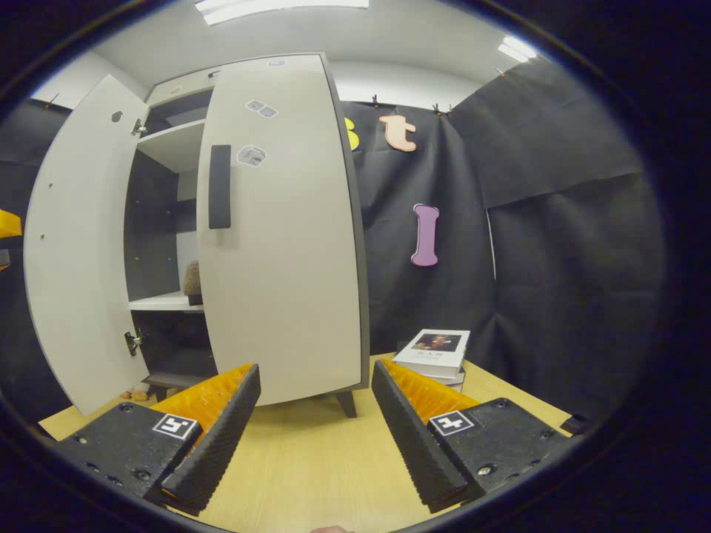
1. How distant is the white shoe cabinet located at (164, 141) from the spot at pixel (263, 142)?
About 0.328 meters, straight-line.
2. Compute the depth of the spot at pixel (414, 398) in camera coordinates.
Looks like 0.100 meters.
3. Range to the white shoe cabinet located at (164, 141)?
The depth is 0.351 meters.
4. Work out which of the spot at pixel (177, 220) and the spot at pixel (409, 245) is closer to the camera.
The spot at pixel (177, 220) sits closer.
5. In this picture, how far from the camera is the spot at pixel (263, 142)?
The spot at pixel (263, 142) sits about 0.316 meters away.
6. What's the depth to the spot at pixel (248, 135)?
It's about 0.302 meters away.
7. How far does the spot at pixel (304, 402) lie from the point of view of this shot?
Roughly 0.459 meters from the viewpoint.
